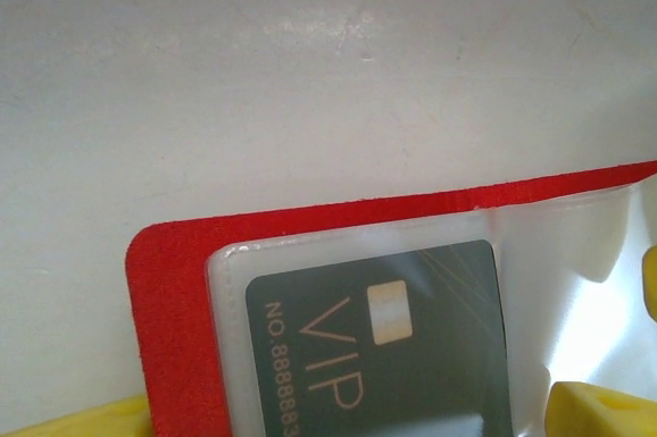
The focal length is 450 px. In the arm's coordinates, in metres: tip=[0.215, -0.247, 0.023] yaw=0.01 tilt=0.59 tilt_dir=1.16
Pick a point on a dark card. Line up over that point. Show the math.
Dark card: pixel (387, 377)
Going straight down, the gripper lands at: (371, 406)
Error right in the picture ≈ -0.001 m
Error up in the picture ≈ 0.009 m
Picture right, in the arm's axes = (cos(yaw), sin(yaw)) = (cos(0.01), sin(0.01)) = (1.000, 0.010)
Picture up, in the arm's axes = (-sin(yaw), cos(yaw)) = (-0.010, 1.000)
Move = error right × picture right + error up × picture up = -0.001 × (1.000, 0.010) + 0.009 × (-0.010, 1.000) = (-0.001, 0.009) m
New position = tip + move = (0.215, -0.247) + (-0.001, 0.009) = (0.214, -0.238) m
Length of the move = √((-0.001)² + 0.009²) = 0.009 m
Lined up before moving (within 0.02 m)? 0.009 < 0.02, so yes
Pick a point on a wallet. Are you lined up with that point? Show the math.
Wallet: pixel (171, 343)
Going straight down, the gripper lands at: (371, 406)
Error right in the picture ≈ -0.037 m
Error up in the picture ≈ 0.017 m
Picture right, in the arm's axes = (cos(yaw), sin(yaw)) = (cos(0.01), sin(0.01)) = (1.000, 0.010)
Picture up, in the arm's axes = (-sin(yaw), cos(yaw)) = (-0.010, 1.000)
Move = error right × picture right + error up × picture up = -0.037 × (1.000, 0.010) + 0.017 × (-0.010, 1.000) = (-0.037, 0.017) m
New position = tip + move = (0.215, -0.247) + (-0.037, 0.017) = (0.178, -0.230) m
Length of the move = √((-0.037)² + 0.017²) = 0.041 m
Lined up (within 0.02 m)? 0.041 ≥ 0.02, so no
